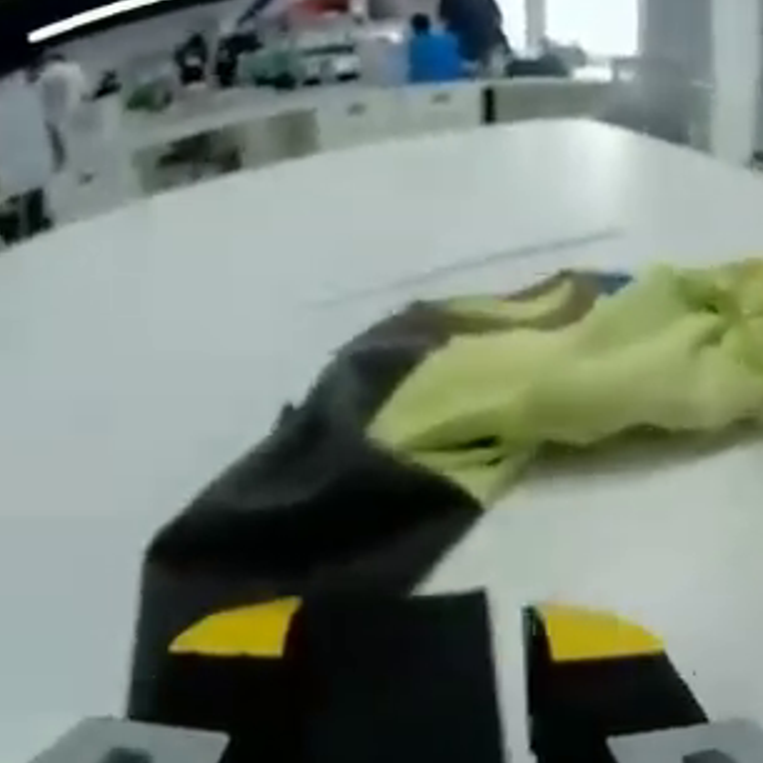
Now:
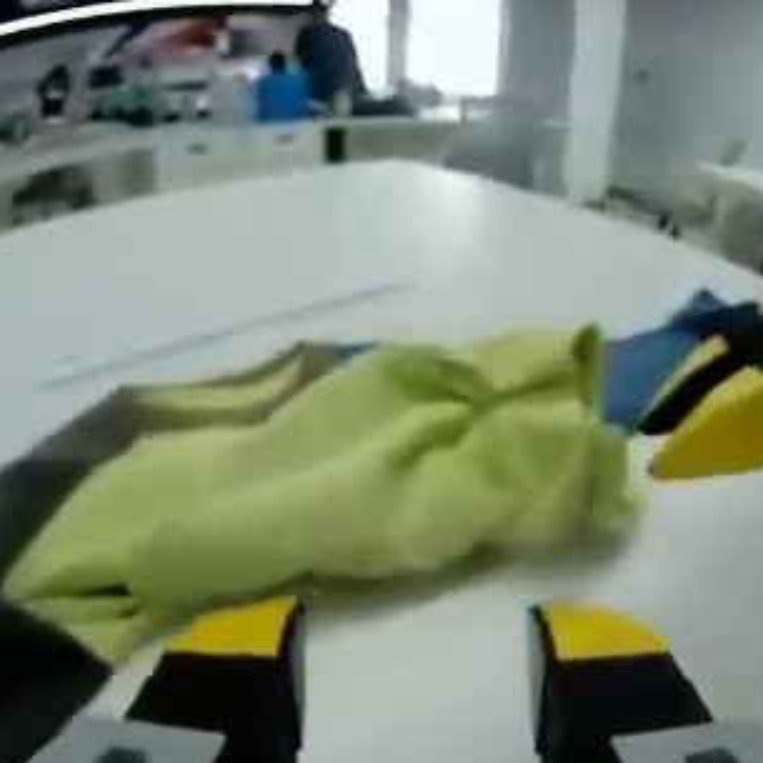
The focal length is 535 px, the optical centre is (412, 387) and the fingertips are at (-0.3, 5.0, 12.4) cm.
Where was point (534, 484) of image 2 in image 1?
out of view
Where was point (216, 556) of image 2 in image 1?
[577, 409]
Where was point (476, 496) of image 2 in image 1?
[743, 380]
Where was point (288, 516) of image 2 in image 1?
[630, 379]
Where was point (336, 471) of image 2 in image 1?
[654, 351]
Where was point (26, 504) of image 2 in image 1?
[368, 385]
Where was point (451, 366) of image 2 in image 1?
[715, 287]
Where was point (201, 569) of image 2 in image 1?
[565, 419]
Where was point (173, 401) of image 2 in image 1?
[480, 309]
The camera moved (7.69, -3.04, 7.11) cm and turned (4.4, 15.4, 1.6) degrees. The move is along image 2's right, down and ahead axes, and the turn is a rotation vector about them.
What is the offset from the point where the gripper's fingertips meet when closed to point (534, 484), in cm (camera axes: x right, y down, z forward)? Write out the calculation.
In image 1: out of view, so can't triangulate
Depth by eye ≈ 20.1 cm
Right of the camera ≈ 4.7 cm
Down from the camera ≈ 3.8 cm
Offset = (right, down, depth) - fingertips = (4.7, 3.8, 20.1) - (-0.3, 5.0, 12.4) = (5.0, -1.2, 7.7) cm
If I closed now, would that point be between the fingertips? no
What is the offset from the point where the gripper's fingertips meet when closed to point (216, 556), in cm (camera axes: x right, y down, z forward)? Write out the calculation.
In image 1: (577, 409)
Lens distortion: too large to triangulate
Depth by eye ≈ 16.5 cm
Right of the camera ≈ -6.6 cm
Down from the camera ≈ 5.7 cm
Offset = (right, down, depth) - fingertips = (-6.6, 5.7, 16.5) - (-0.3, 5.0, 12.4) = (-6.3, 0.7, 4.1) cm
If I closed now, would that point be between the fingertips? no
